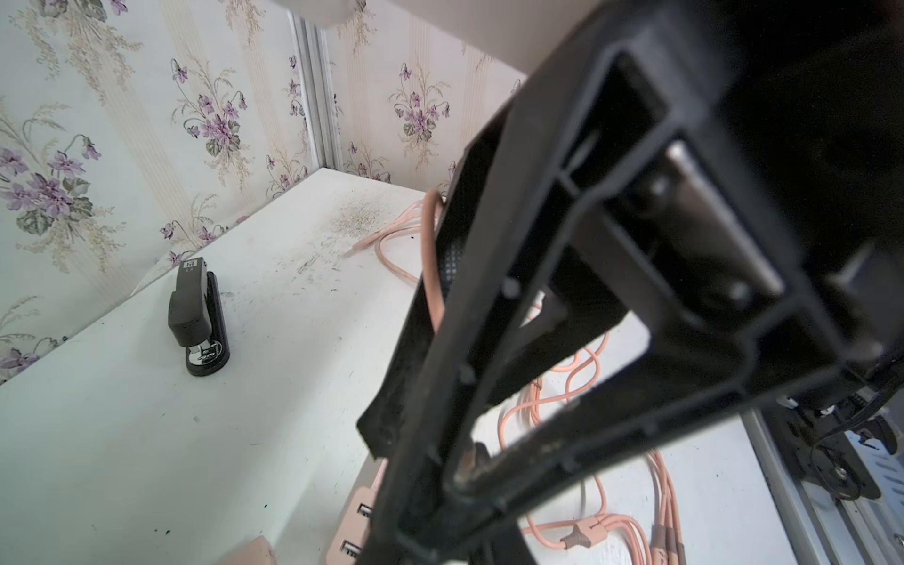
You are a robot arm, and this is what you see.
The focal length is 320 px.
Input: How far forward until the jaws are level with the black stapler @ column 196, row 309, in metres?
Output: 0.197
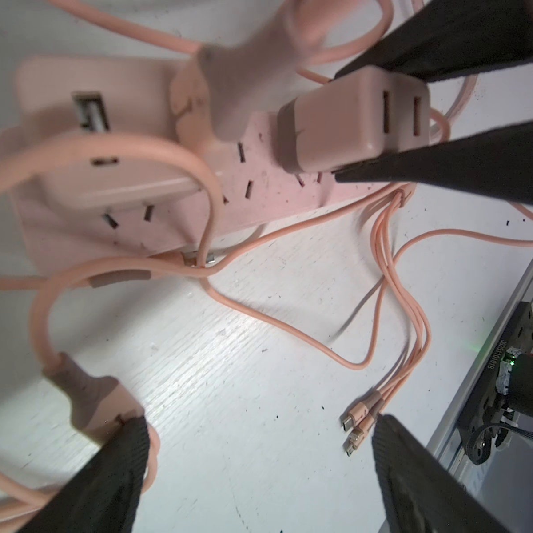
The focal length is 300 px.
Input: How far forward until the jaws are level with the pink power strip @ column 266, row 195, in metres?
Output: 0.067
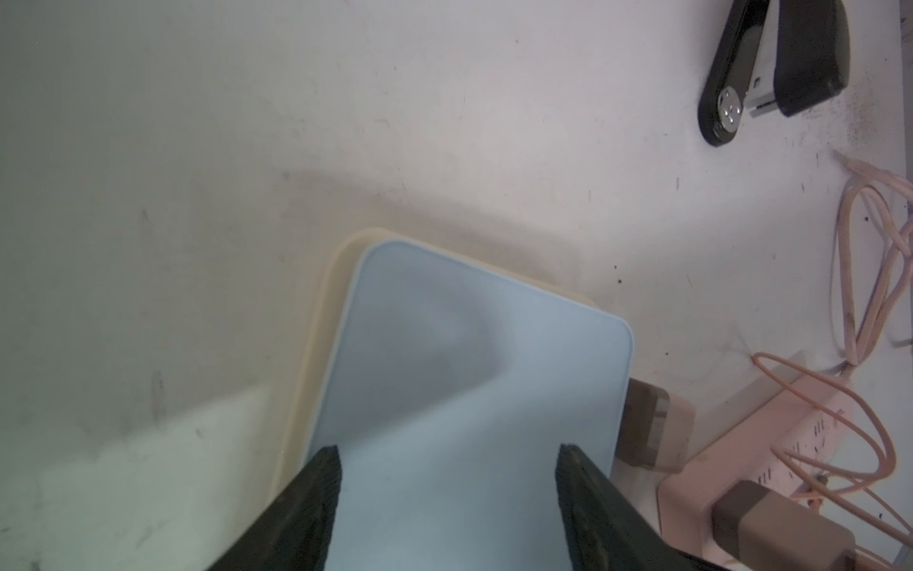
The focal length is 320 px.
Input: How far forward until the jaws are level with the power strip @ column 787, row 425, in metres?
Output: 0.102
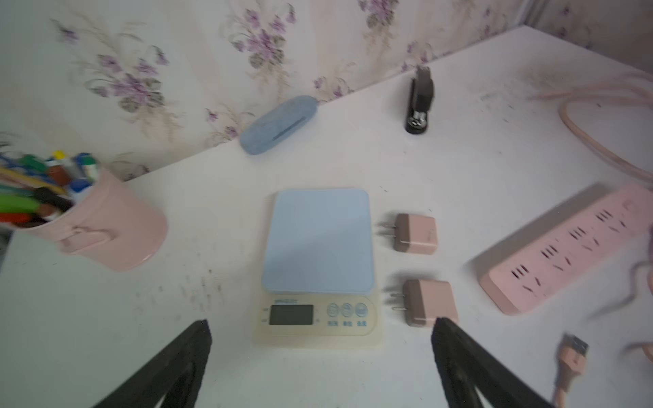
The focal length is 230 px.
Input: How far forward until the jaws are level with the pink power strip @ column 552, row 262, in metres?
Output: 0.124
